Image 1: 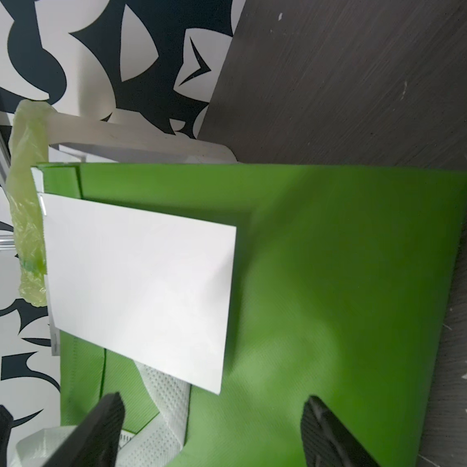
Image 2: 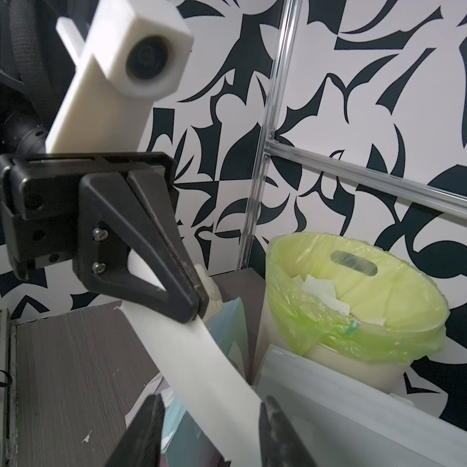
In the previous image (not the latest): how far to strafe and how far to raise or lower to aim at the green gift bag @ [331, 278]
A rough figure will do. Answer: right 6 cm / up 1 cm
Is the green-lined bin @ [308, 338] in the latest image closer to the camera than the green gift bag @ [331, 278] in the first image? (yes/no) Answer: no
